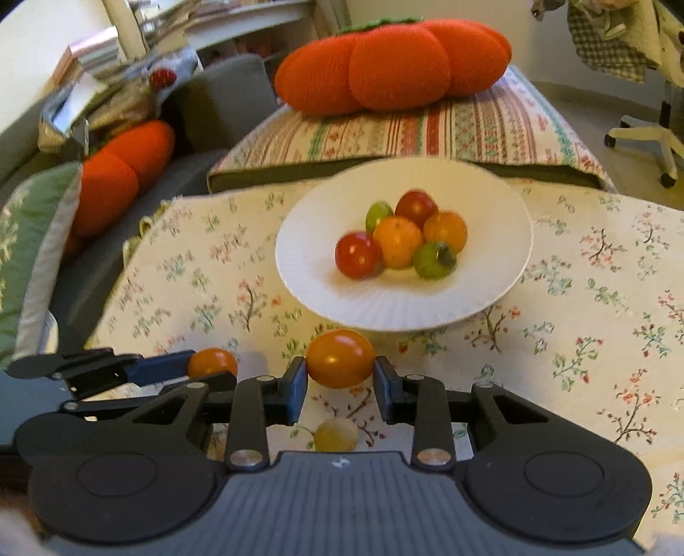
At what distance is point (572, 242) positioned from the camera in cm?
24.0

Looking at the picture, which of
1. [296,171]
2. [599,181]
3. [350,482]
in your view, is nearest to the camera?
[350,482]

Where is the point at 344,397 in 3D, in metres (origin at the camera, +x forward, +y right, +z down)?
(0.206, 0.003, 0.072)

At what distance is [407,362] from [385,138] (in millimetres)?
265

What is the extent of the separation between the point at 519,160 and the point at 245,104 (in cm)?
52.6

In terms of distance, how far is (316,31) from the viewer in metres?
1.388

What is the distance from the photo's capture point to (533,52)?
1.114m

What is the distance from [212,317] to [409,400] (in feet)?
0.782

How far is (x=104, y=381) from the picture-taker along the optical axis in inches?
6.04

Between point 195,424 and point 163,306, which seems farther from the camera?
point 163,306

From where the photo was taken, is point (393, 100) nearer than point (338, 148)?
Yes

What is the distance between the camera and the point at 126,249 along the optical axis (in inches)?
14.85

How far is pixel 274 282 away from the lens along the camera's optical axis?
0.973 feet

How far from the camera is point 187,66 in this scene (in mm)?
511

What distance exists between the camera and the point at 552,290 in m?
0.217

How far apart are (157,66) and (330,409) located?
707mm

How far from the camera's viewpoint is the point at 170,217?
0.398m

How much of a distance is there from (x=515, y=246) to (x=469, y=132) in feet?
0.587

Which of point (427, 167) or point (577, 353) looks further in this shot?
point (427, 167)

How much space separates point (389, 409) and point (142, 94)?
0.647 m

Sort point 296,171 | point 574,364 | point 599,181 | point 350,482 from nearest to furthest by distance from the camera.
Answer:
1. point 350,482
2. point 574,364
3. point 599,181
4. point 296,171

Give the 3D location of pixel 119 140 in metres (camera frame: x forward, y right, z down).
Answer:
(0.419, -0.391, -0.266)

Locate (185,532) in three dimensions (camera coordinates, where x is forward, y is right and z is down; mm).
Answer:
(34, -24, 38)
